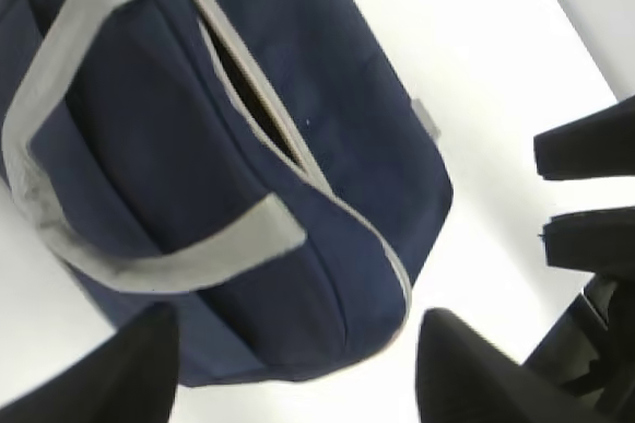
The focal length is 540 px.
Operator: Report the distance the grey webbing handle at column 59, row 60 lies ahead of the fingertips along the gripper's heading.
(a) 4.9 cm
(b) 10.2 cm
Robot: b
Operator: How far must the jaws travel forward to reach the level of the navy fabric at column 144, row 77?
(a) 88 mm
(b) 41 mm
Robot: a
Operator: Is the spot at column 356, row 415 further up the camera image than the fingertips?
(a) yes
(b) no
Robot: b
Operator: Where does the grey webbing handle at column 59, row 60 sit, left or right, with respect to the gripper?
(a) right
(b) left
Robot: b
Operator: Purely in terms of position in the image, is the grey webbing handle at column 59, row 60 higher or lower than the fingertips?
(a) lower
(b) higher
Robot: b
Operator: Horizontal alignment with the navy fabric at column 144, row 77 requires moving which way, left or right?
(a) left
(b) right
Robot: a
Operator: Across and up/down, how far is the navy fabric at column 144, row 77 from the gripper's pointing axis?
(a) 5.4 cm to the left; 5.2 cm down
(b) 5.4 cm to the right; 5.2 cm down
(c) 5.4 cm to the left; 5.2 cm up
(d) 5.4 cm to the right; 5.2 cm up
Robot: c
